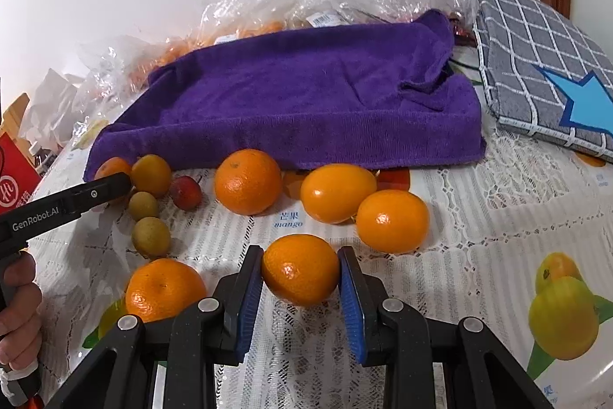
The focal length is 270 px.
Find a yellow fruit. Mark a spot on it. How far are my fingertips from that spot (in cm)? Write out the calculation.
Where the fingertips would meet: at (302, 259), depth ≈ 12.9 cm
Yellow fruit: at (333, 192), depth ≈ 13.8 cm
Ahead = object depth - fingertip depth = 13.8 - 12.9 = 0.9 cm
Right of the fingertips ≈ 1.6 cm
Down from the fingertips ≈ -3.3 cm
Distance = √(ahead² + right² + down²) = √(0.9² + 1.6² + (-3.3)²) = 3.8 cm
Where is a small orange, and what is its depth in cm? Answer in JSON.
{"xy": [161, 287], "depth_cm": 10.5}
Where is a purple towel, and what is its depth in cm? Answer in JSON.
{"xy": [369, 96], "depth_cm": 21.9}
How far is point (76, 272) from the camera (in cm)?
15.9
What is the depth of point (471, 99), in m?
0.146
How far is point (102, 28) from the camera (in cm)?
44.1
